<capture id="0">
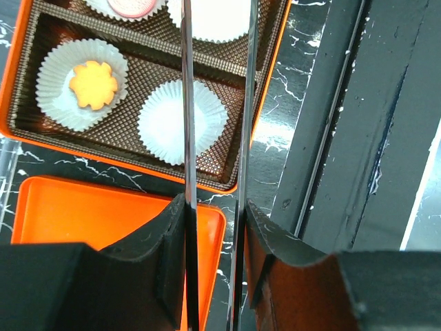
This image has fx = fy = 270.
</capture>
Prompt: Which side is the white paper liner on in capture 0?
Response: Left.

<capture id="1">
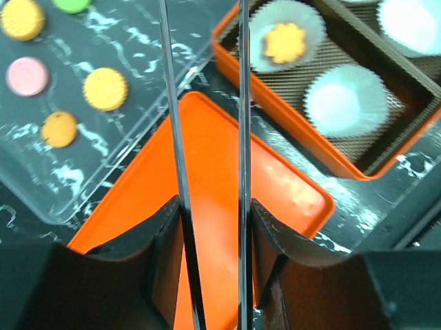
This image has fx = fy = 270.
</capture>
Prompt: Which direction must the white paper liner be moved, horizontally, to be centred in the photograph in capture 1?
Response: Left.

